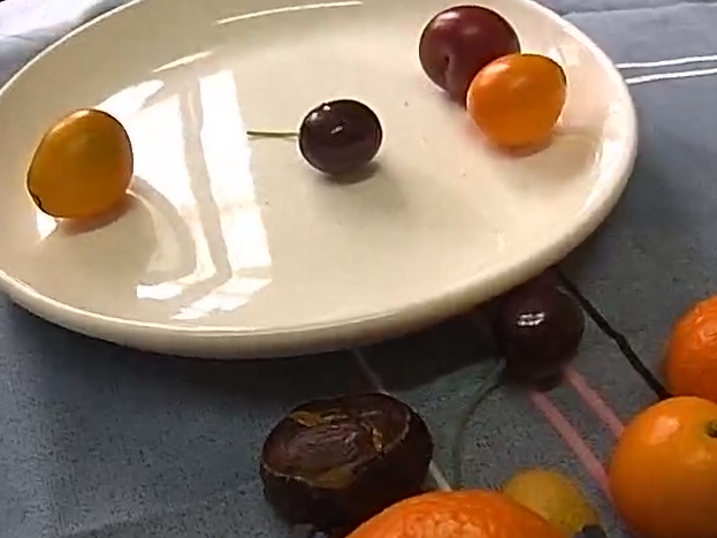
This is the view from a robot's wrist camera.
1. Please compare the white plate and the dark brown round fruit seen at (343,459) and say which is nearer to the camera. Answer in a sentence.
That's the dark brown round fruit.
2. What's the straight distance from the dark brown round fruit seen at (343,459) over to the white plate seen at (235,250)? Report lengths in inches. Answer in a sentence.
My estimate is 4.0 in.
3. Edge to edge, how wide is the dark cherry seen at (337,136)? Report lengths in inches. Tell me briefly.
Best guess: 1.1 in.
